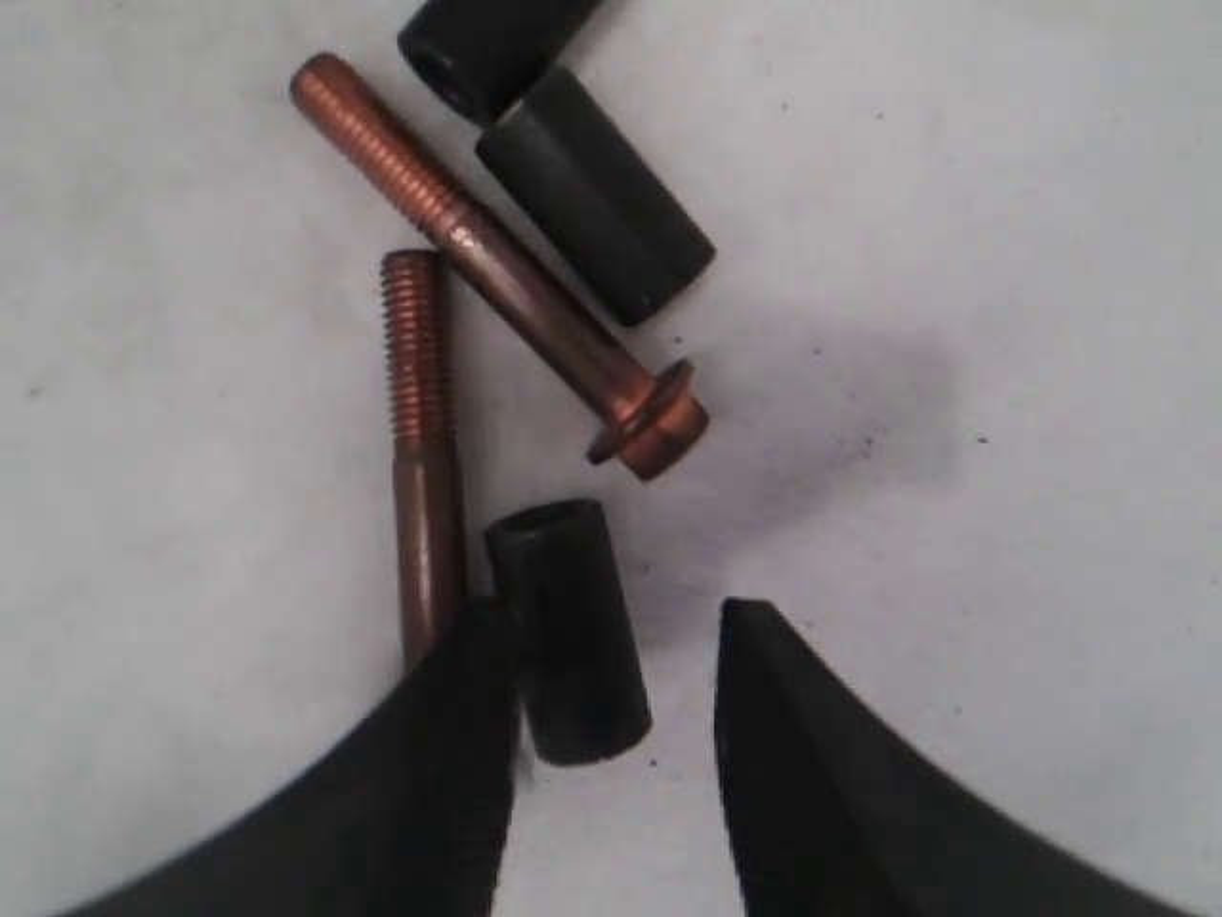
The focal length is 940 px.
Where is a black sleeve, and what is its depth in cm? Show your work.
Location: (569, 656)
Endpoints: (539, 507), (598, 760)
Span in pixels = √((598 - 539)² + (760 - 507)²) = 260 px
Real span ≈ 3.4 cm
Depth = focal length × real span / span in pixels = 940 × 3.4 / 260 = 12.3 cm
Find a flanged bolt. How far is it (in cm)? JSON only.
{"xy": [487, 251], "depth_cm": 12.9}
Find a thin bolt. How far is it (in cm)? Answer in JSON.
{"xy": [417, 440], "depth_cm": 12.9}
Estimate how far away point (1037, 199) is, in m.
0.163
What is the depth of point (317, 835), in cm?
6.8
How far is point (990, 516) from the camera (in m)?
0.156
